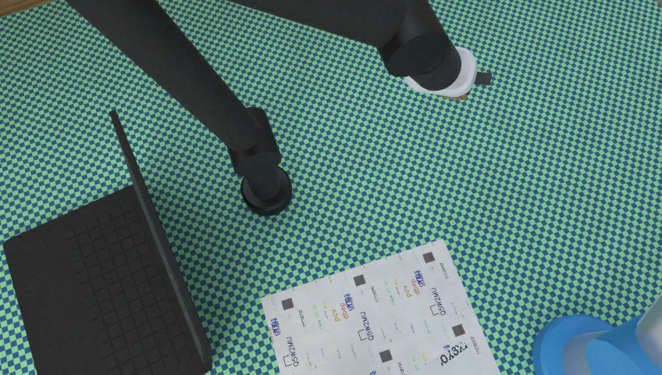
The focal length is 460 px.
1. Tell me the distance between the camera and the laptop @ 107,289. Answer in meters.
About 0.679 m.
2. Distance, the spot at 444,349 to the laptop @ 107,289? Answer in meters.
About 0.502 m.
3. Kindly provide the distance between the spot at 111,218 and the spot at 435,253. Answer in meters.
About 0.509 m.
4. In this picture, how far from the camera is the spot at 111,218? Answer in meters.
About 0.720 m.
